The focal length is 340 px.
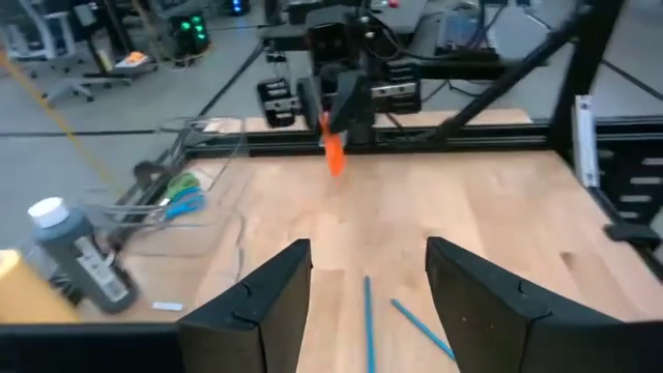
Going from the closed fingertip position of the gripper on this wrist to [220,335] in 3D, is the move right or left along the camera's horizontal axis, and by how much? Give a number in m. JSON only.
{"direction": "left", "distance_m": 0.025}

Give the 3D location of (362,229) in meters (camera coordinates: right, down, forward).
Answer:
(0.042, 0.060, 0.508)

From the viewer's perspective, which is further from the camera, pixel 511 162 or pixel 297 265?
pixel 511 162

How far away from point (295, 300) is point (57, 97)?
16.287 feet

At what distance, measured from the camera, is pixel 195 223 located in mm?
548

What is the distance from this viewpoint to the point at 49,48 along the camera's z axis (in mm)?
3296

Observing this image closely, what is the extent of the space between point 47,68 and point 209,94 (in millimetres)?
2771

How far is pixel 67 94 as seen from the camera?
380.8cm

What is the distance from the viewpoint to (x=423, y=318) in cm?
38.4

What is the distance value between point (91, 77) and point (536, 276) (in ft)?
16.646

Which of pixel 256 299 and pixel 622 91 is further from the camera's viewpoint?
pixel 622 91

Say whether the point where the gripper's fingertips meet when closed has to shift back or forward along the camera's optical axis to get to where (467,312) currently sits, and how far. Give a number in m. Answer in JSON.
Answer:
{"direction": "back", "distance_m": 0.031}

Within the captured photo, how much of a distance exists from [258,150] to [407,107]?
1.324ft

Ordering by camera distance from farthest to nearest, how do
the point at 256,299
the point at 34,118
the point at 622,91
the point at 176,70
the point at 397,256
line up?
the point at 176,70, the point at 34,118, the point at 622,91, the point at 397,256, the point at 256,299

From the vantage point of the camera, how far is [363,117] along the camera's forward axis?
367mm

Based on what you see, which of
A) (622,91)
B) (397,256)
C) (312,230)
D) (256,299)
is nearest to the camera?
(256,299)

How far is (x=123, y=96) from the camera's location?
3.619 m

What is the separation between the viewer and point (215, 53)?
4631mm

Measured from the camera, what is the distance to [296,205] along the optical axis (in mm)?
566

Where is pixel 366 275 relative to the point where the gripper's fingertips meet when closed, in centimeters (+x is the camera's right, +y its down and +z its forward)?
(3.2, 9.2, 33.1)

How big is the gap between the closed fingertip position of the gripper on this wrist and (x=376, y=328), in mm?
307

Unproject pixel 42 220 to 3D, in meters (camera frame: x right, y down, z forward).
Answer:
(-0.295, 0.031, 0.336)

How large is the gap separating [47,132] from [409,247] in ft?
12.534

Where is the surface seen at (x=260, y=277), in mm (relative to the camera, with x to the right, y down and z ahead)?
(-17, 20, 77)

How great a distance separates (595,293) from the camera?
38.8 cm

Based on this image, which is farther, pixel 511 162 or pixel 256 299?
pixel 511 162

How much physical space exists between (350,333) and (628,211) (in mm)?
665
